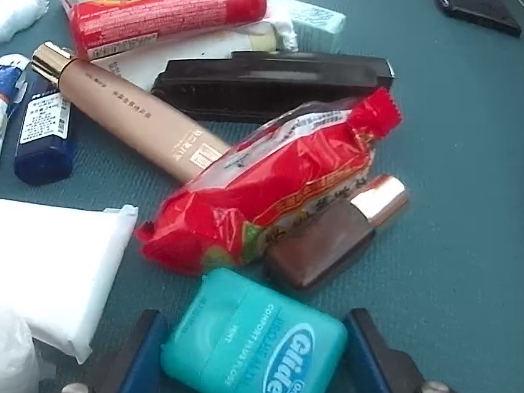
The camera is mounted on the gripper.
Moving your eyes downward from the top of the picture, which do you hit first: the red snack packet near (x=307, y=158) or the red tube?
the red tube

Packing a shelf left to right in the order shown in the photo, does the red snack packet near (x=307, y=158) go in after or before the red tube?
after

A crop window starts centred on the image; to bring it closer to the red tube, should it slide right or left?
left

